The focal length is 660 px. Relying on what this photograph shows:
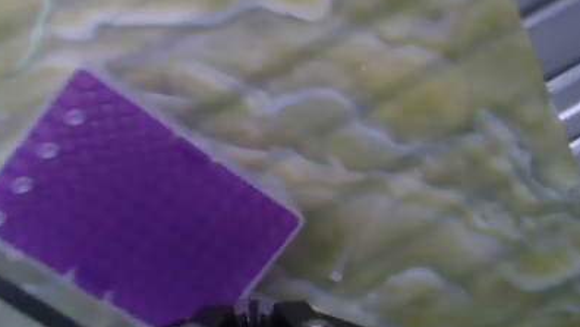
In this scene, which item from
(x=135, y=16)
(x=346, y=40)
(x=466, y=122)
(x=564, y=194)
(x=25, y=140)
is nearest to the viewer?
(x=25, y=140)

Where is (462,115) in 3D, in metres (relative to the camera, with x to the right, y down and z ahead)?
(0.091, -0.026, 0.351)

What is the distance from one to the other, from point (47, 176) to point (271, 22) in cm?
12.5

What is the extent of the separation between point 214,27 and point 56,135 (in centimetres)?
9.1

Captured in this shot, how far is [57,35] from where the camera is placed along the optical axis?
0.30 m

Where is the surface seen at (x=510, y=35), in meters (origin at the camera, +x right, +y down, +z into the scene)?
(0.113, -0.066, 0.343)

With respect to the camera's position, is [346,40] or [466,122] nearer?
[346,40]

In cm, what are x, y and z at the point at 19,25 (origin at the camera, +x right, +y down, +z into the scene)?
(-12.3, -6.3, 29.5)

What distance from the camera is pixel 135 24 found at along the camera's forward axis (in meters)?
0.30

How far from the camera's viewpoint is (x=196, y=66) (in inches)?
12.45

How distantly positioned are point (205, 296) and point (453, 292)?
0.503ft

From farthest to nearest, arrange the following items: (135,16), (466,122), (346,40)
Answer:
(466,122), (346,40), (135,16)

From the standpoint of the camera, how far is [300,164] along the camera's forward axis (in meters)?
0.34

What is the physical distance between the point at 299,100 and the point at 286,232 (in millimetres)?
69

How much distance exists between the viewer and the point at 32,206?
27.5cm

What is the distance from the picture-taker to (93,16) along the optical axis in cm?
30.0

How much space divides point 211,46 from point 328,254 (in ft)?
0.42

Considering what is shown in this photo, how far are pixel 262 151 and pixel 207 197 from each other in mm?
55

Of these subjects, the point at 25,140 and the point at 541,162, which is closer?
the point at 25,140

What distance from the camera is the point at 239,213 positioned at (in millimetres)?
296

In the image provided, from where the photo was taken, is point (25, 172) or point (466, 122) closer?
point (25, 172)

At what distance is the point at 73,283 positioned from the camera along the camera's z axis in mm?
291

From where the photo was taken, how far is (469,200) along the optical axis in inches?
14.47
